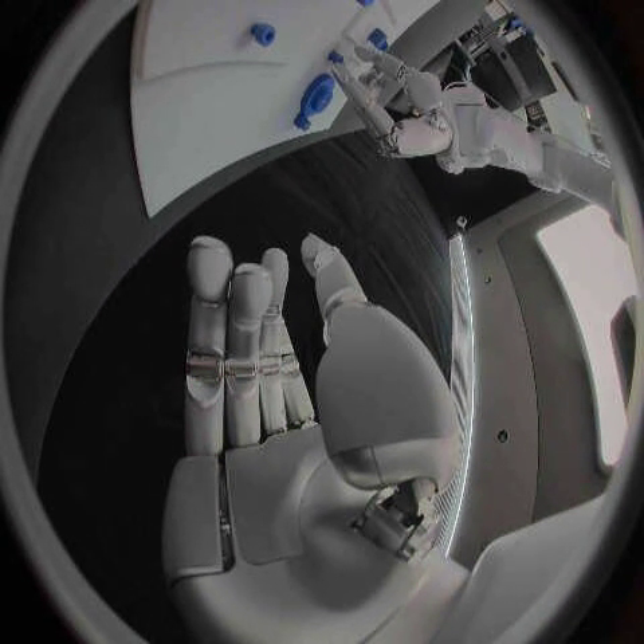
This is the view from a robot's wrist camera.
Operator: Please report the distance between the lens and the spot at 211,169. A rough figure will do. Reply in plain English.
Robot: That's 6 inches.
Operator: Where along the depth axis is the spot at 255,128, counting from the camera? A rough figure will do. Reply in plain English.
Robot: 6 inches from the camera.
Operator: Which lies at a shorter distance from the camera: the spot at 238,168 or the spot at 419,319? Reply in plain English.
Robot: Going with the spot at 238,168.
Operator: Which one's nearer, the spot at 197,141 or the spot at 188,200? Reply in plain English.
Robot: The spot at 197,141 is in front.
Operator: camera to the spot at 235,153 distance pls
A rough figure will do. Reply in plain English.
Robot: 7 inches from the camera.
Operator: how far apart the spot at 197,141 and the spot at 235,153
A rough figure will do. Reply in plain English.
Robot: It comes to 3 inches.
